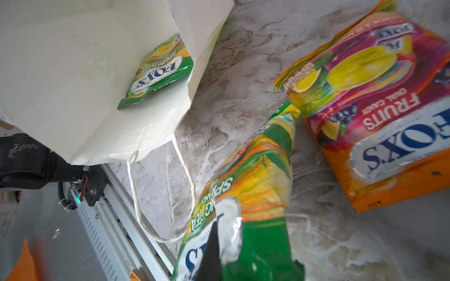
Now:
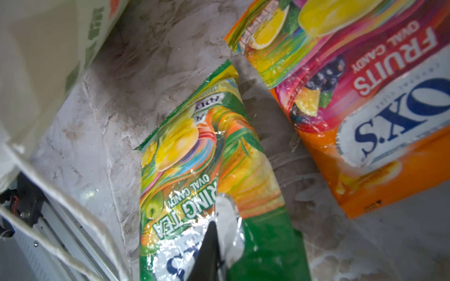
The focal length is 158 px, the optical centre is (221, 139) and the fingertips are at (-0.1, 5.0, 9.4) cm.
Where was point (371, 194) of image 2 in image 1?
[374, 197]
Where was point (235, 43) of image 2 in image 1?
[279, 85]
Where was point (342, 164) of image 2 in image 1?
[354, 174]
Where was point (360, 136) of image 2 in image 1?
[367, 156]
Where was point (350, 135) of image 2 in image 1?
[359, 155]
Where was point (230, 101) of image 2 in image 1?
[270, 130]
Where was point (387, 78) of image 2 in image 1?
[386, 120]
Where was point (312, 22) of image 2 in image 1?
[336, 81]
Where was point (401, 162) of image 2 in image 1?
[396, 177]
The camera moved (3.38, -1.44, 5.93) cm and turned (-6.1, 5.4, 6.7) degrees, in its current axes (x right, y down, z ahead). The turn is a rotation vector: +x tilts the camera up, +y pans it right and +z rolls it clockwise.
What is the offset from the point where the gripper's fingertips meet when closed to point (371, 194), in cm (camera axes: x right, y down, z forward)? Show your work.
Match in image 1: (374, 197)
Lens distortion: small
Corrected for the turn = (374, 197) rotated by (6.1, -5.4, -6.7) degrees = (348, 159)
Disparity in y = 159 - 194 = -35 px
Pixels from centre = 159 - 139 = 20 px
Depth = (focal length * move down - pixels from centre * move ahead) / disparity = (158 * (-1.44) - 20 * 5.93) / (-35) = (-227.52 - 118.6) / (-35) = -346.12 / (-35) = 9.9 cm
Right of the camera: about 9.5 cm
Down from the camera: about 3.3 cm
From the fingertips = (right, down, depth) - fingertips = (9.5, 3.3, 9.9) - (-0.1, 5.0, 9.4) = (9.6, -1.7, 0.5) cm
Would the fingertips close on that exact spot? no
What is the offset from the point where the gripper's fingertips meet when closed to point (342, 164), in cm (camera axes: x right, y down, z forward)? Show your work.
Match in image 1: (354, 174)
Lens distortion: small
Corrected for the turn = (354, 174) rotated by (6.1, -5.4, -6.7) degrees = (331, 141)
Disparity in y = 141 - 164 = -23 px
Pixels from centre = 141 - 139 = 2 px
Depth = (focal length * move down - pixels from centre * move ahead) / disparity = (158 * (-1.44) - 2 * 5.93) / (-23) = (-227.52 - 11.86) / (-23) = -239.38 / (-23) = 10.4 cm
Right of the camera = (x - centre x) * depth / focal length = (342 - 221) * 10.4 / 158 = 8.0 cm
Down from the camera = (y - centre y) * depth / focal length = (164 - 139) * 10.4 / 158 = 1.6 cm
From the fingertips = (right, down, depth) - fingertips = (8.0, 1.6, 10.4) - (-0.1, 5.0, 9.4) = (8.1, -3.4, 1.0) cm
Would the fingertips close on that exact spot? no
